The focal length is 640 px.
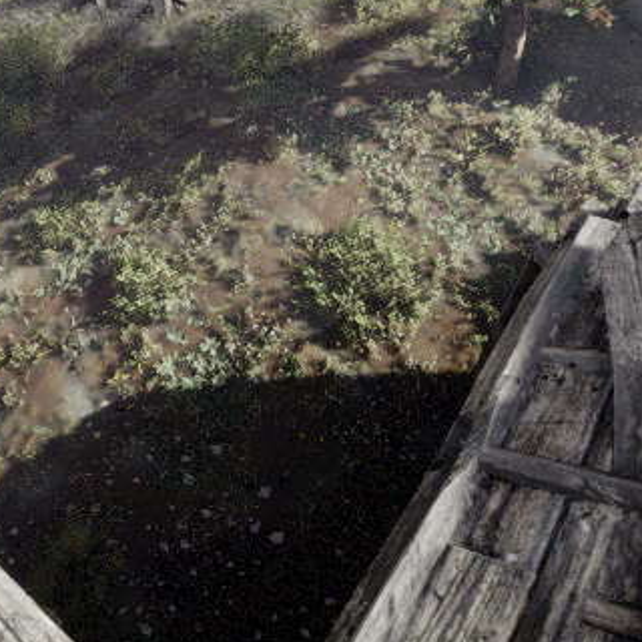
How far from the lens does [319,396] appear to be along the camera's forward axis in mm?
8267

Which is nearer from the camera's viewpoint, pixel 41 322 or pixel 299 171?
pixel 41 322

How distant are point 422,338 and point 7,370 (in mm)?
5742

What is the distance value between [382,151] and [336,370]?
3.93 metres

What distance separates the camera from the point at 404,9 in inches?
491

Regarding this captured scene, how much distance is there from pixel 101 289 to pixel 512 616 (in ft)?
24.4

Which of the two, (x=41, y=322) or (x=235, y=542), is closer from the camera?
(x=235, y=542)

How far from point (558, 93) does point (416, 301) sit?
16.5 feet

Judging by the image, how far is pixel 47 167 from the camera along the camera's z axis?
34.6 ft

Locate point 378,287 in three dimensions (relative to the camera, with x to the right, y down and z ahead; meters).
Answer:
(0.70, -0.50, 8.87)

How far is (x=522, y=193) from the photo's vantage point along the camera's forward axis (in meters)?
10.1

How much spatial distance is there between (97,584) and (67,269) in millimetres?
4530

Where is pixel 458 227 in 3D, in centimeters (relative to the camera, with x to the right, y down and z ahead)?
(194, -144, 989)

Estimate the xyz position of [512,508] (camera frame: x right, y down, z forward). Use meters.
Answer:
(0.94, 0.93, 3.80)

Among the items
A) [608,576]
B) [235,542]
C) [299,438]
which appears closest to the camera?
[608,576]

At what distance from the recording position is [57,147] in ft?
35.9

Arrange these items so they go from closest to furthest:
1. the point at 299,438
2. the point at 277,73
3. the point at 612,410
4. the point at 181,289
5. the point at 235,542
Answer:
the point at 612,410
the point at 235,542
the point at 299,438
the point at 181,289
the point at 277,73

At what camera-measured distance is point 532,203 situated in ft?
33.1

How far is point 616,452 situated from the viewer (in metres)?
3.80

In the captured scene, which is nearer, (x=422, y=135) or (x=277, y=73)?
(x=422, y=135)

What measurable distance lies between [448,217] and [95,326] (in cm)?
545

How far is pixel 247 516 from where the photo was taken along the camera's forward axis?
765 cm

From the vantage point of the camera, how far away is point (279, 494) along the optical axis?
25.5 ft
